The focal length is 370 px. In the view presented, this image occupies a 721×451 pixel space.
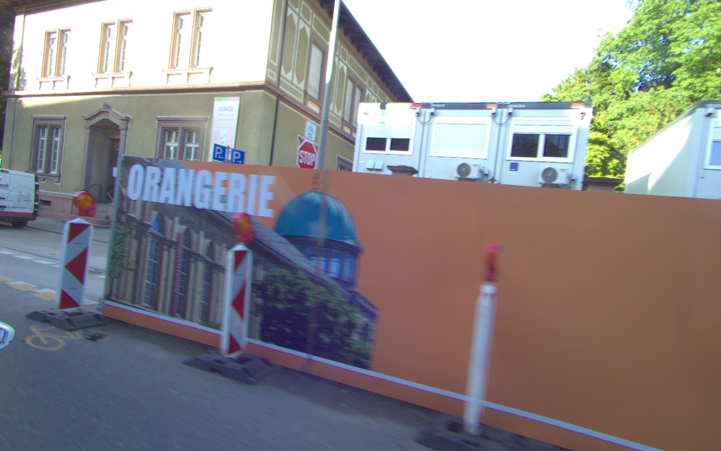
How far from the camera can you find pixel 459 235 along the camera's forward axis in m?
3.22

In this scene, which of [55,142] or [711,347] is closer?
[711,347]

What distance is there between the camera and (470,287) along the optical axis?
320 centimetres

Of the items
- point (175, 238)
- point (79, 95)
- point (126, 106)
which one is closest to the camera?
point (175, 238)

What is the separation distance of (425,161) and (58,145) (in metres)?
17.7

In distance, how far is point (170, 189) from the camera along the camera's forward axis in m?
4.36

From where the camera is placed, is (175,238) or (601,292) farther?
(175,238)

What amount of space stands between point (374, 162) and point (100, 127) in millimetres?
13182

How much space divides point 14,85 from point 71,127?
5298 millimetres

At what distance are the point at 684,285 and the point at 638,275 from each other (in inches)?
11.0

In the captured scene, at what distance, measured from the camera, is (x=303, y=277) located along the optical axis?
367 centimetres

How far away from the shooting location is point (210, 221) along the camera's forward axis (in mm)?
4101

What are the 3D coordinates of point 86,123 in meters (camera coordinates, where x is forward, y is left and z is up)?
(16.67, 12.39, 4.87)

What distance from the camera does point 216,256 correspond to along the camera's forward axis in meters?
4.09

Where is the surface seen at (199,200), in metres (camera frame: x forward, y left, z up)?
(4.20, 1.84, 0.38)

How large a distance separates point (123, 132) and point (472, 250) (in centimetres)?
1726

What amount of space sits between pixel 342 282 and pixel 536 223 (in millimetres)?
1771

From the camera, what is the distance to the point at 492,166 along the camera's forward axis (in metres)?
11.7

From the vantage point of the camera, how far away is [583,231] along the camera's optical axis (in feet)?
9.60

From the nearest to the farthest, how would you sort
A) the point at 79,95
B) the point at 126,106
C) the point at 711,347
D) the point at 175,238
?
the point at 711,347 < the point at 175,238 < the point at 126,106 < the point at 79,95

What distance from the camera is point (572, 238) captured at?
2960 mm

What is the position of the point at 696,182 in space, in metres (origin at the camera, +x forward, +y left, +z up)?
(9.84, -8.89, 1.34)

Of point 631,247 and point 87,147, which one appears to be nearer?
point 631,247
